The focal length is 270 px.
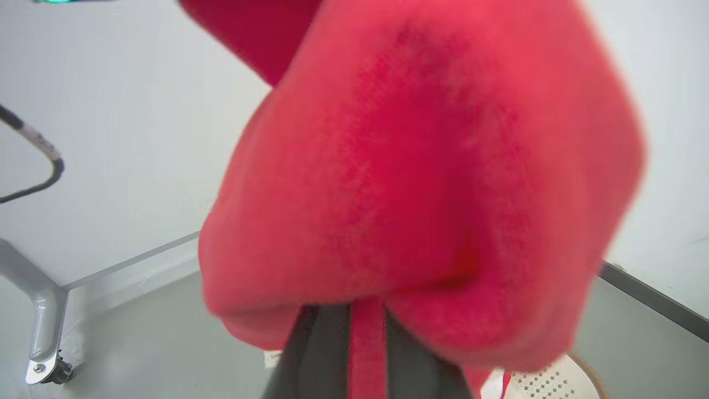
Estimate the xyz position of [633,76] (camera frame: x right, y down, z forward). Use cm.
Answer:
(46.7, -20.3, 43.5)

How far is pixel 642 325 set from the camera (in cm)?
54.9

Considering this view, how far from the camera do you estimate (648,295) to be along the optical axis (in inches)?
21.64

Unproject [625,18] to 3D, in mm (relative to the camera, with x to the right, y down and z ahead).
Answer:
(439, -290, 416)

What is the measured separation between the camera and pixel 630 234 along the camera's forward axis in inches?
20.57

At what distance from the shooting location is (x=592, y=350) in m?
0.519

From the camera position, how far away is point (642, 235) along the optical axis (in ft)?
1.655

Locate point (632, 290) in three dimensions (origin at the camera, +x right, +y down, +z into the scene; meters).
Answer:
(0.600, 0.202, 0.564)

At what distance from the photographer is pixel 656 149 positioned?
444mm

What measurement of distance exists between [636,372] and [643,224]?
0.909ft

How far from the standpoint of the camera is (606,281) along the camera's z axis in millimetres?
632

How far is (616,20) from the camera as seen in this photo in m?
0.426

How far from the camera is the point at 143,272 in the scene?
65.5 cm
